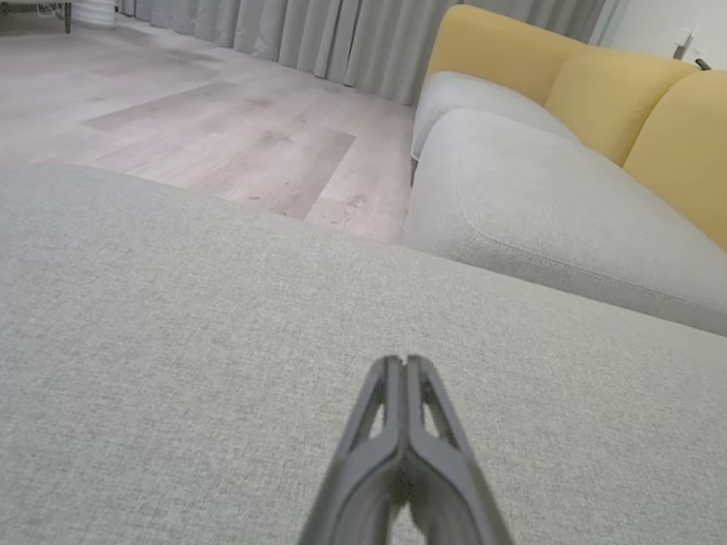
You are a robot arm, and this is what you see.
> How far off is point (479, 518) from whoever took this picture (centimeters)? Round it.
Roughly 6 cm from the viewpoint.
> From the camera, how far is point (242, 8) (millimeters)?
Depth: 3398 mm.
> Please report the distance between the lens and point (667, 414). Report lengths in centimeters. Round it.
Approximately 28 cm.
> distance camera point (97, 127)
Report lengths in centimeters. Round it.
About 157 cm from the camera.
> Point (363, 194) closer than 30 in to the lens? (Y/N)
N
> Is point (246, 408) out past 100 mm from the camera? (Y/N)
Y
